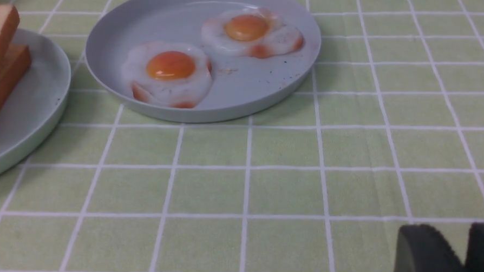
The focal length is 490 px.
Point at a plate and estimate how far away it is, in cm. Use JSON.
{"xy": [163, 15], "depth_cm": 44.8}
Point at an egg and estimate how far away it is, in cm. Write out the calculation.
Position in the image: (247, 32)
Edge pixels: (201, 33), (301, 33)
Span in the image = 301 - 201 = 100 px
Actual span ≈ 8.5 cm
Depth = focal length · actual span / span in the image = 490 · 8.5 / 100 = 41.6 cm
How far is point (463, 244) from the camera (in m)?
0.268
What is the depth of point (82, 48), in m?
0.419
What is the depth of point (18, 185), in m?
0.307
